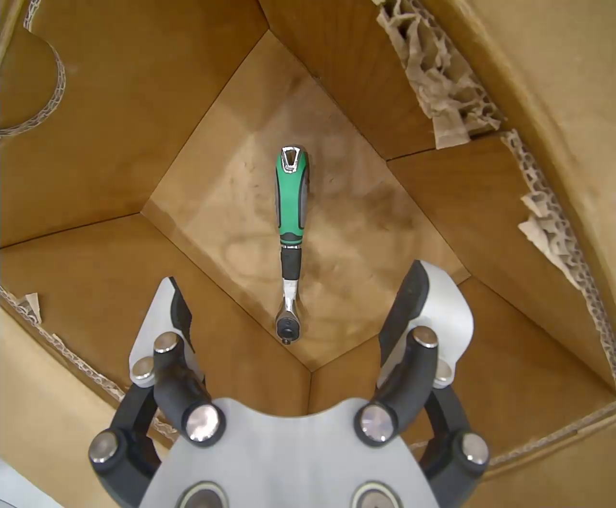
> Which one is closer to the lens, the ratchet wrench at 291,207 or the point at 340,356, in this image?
The ratchet wrench at 291,207
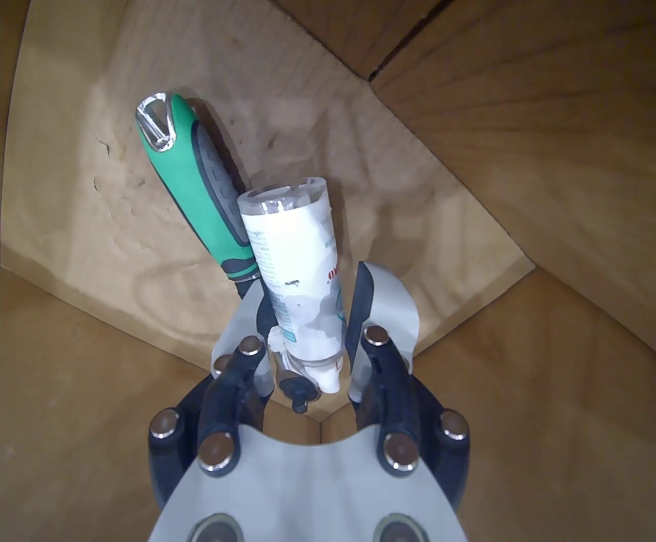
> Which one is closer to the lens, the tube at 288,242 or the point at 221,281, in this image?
The tube at 288,242
